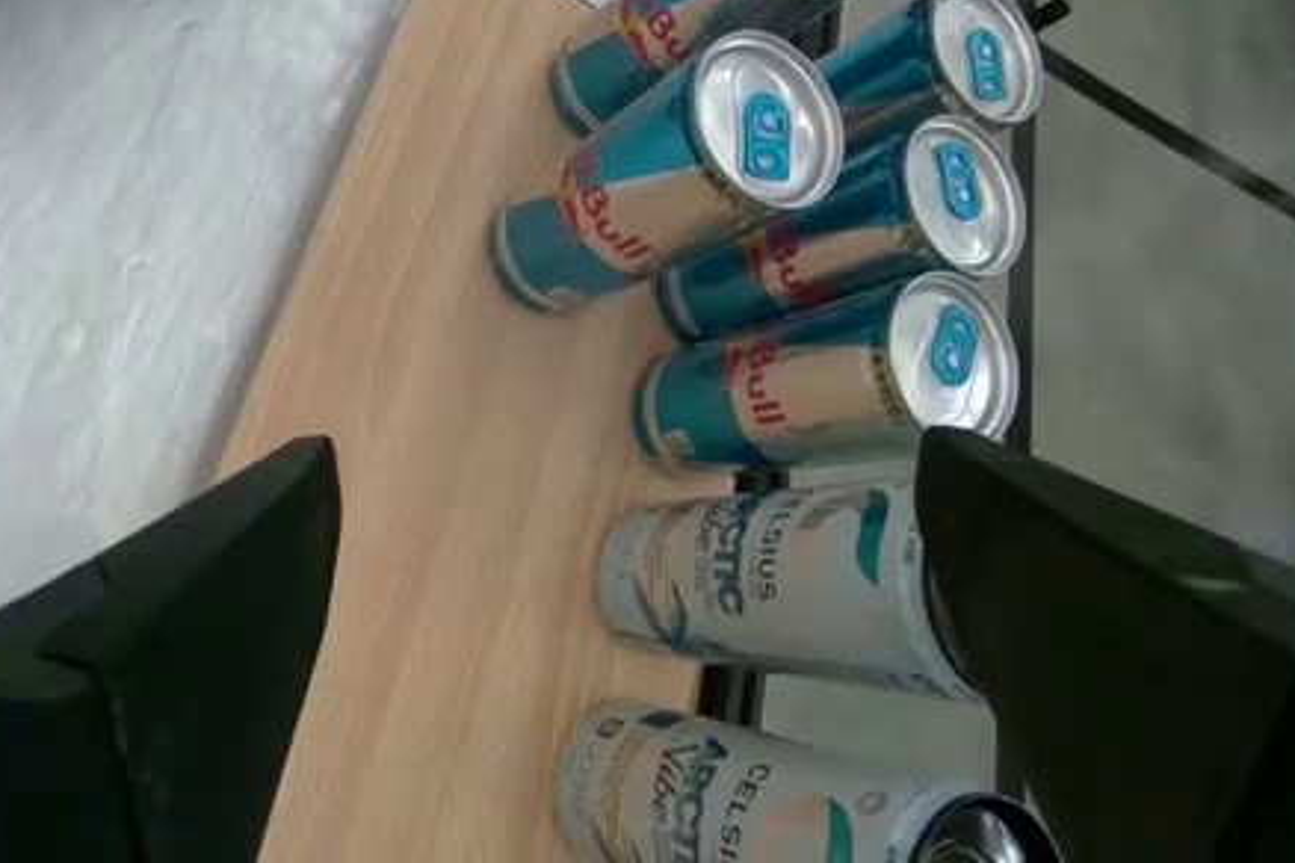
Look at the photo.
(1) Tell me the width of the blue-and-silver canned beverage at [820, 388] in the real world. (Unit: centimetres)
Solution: ~4.6 cm
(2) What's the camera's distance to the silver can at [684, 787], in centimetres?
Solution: ~28.1 cm
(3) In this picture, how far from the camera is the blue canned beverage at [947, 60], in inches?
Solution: ~12.2 in
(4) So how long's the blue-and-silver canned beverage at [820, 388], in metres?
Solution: ~0.137 m
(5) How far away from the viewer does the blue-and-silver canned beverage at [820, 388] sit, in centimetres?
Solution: ~29.4 cm
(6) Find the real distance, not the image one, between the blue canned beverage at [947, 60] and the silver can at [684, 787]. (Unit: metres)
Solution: ~0.242 m
